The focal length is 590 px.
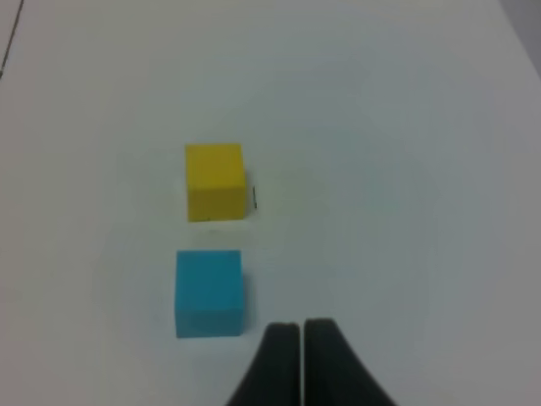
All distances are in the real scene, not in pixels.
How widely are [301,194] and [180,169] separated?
0.302 ft

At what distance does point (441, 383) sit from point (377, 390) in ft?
0.938

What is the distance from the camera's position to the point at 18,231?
15.60 inches

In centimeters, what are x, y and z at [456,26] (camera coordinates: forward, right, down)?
(58.0, 18.1, -17.1)

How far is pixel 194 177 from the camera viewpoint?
1.273ft

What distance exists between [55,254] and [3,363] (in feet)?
0.248

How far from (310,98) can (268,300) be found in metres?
0.198

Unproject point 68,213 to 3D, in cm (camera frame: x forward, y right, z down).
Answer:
(40.8, -13.9, 0.7)

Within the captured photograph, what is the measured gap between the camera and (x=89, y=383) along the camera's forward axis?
1.106 feet

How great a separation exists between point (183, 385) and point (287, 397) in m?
0.269

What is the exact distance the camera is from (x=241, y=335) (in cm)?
36.2

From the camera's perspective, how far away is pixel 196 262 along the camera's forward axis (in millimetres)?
350

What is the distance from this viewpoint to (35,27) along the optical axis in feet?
1.731

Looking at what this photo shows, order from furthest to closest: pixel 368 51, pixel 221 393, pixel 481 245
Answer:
1. pixel 368 51
2. pixel 481 245
3. pixel 221 393

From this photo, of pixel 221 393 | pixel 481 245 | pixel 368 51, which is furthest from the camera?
pixel 368 51

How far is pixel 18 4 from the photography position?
541 mm

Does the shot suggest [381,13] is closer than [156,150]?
No

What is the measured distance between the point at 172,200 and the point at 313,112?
14.6cm

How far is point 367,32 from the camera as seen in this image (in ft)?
1.850

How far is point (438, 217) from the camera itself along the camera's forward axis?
16.97 inches

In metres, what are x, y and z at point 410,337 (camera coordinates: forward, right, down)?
(0.369, 0.087, 0.084)

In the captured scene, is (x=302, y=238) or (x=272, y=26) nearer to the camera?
(x=302, y=238)

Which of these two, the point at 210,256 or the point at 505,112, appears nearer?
the point at 210,256
